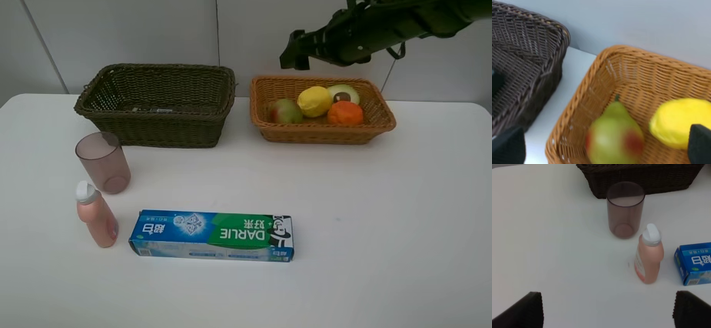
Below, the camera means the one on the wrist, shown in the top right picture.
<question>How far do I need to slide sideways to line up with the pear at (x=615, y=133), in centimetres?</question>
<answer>1.1 cm to the right</answer>
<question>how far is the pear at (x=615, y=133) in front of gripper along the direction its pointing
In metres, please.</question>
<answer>about 0.089 m</answer>
